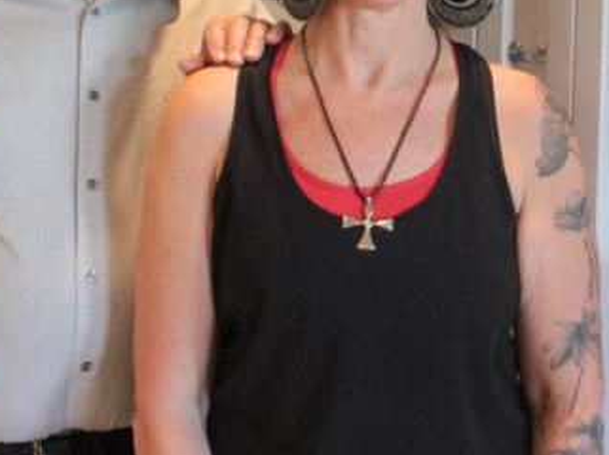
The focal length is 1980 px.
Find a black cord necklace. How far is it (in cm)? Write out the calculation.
Pixel: (342, 150)
Edges: (308, 31), (367, 251)
Span in the image = √((367 - 308)² + (251 - 31)²) = 228 px
Actual span ≈ 18.9 cm
Depth = focal length × actual span / span in the image = 1980 × 18.9 / 228 = 164.1 cm
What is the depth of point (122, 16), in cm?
190.0
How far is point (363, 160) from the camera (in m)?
1.669
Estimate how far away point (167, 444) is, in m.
1.667
